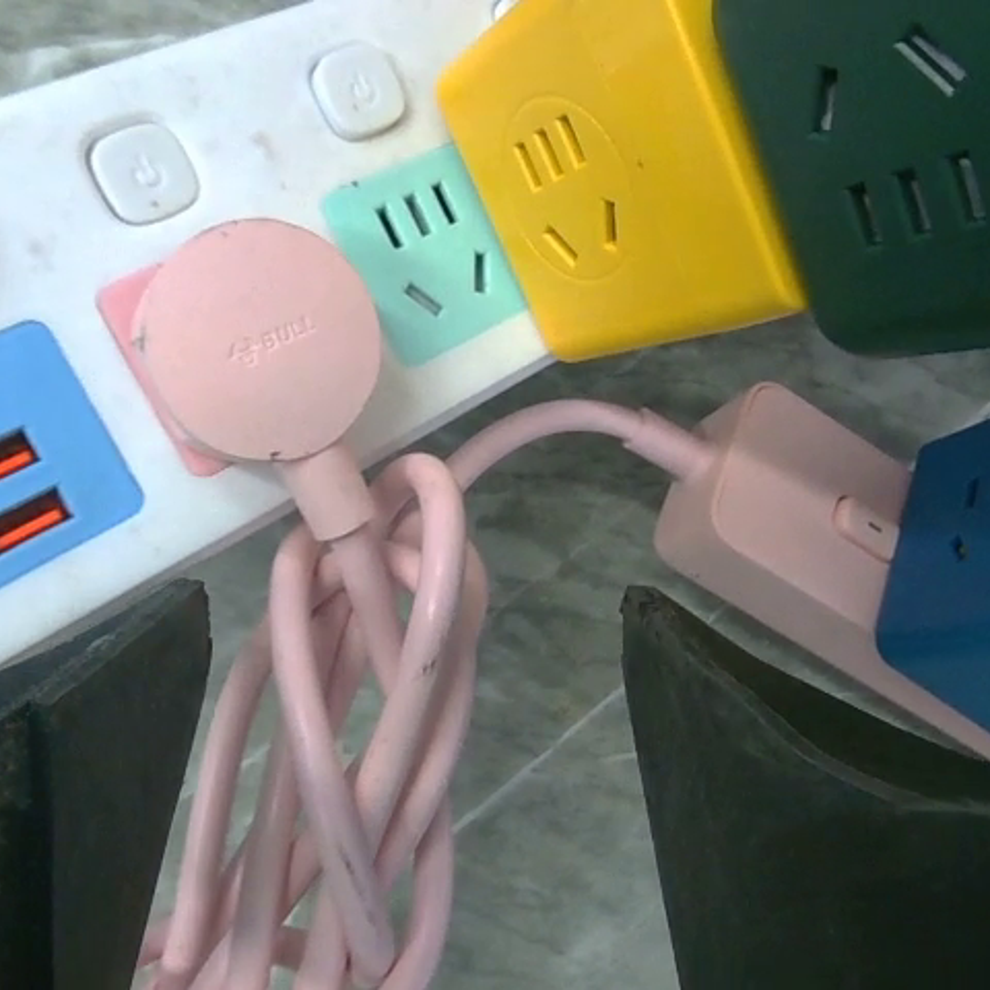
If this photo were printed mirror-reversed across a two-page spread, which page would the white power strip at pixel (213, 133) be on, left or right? right
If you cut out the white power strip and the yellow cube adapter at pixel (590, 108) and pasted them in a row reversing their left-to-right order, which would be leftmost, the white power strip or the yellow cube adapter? the yellow cube adapter
